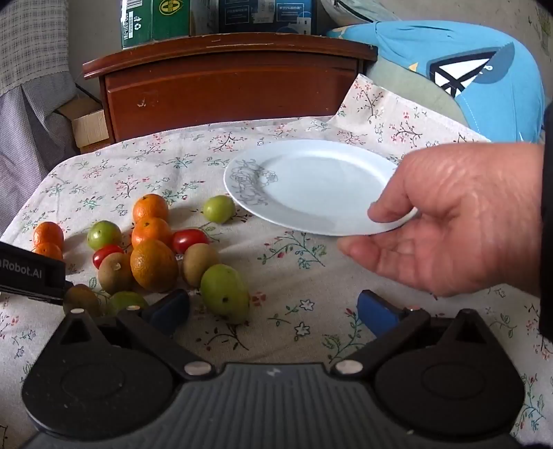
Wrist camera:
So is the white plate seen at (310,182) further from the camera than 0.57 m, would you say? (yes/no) No.
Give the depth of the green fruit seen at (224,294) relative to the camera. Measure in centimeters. 13.3 cm.
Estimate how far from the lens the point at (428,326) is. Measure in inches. 2.9 in.
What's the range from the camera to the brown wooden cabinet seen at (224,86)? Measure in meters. 0.358 m.
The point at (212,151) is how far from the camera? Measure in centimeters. 34.0 cm.
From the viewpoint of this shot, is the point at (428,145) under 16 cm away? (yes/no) No.
